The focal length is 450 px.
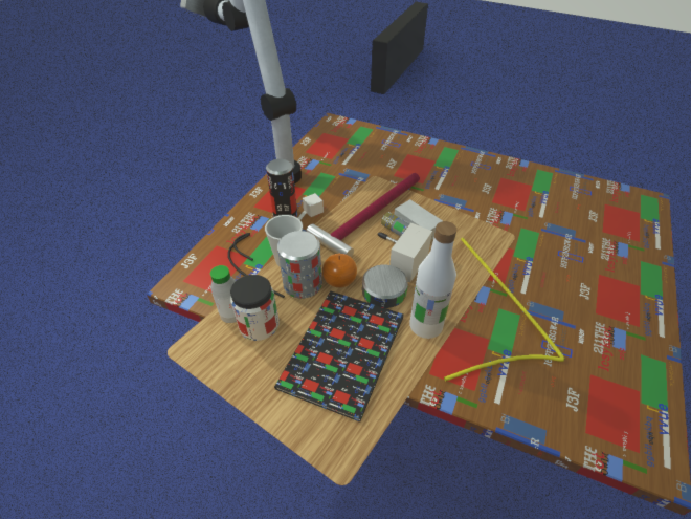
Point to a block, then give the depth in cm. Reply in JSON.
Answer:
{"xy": [410, 250], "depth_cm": 84.6}

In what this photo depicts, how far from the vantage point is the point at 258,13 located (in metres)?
0.87

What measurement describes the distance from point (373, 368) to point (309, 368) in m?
0.10

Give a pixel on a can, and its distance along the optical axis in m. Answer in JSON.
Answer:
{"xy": [301, 264], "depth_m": 0.784}

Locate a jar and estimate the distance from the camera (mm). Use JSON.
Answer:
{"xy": [254, 307], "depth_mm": 725}

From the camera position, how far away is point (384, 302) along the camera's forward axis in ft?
2.69

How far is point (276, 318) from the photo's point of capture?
30.93 inches

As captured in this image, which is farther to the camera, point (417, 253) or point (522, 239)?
point (522, 239)

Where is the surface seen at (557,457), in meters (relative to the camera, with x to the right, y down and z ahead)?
(0.310, 0.290, 0.649)

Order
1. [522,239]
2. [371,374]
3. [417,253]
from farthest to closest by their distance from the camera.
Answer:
[522,239] > [417,253] > [371,374]

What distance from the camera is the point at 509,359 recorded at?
29.57 inches

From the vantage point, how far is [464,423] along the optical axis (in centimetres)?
69.4

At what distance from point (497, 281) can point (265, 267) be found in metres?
0.46

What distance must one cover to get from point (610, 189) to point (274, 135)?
32.20 inches

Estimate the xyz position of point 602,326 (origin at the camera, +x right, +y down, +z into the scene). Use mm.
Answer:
(467, 122, 805)

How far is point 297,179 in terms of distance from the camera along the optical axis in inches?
43.26

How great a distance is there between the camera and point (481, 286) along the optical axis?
0.87 meters

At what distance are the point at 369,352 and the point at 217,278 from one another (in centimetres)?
27.6

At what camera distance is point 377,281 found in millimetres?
836

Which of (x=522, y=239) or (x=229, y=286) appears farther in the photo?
(x=522, y=239)
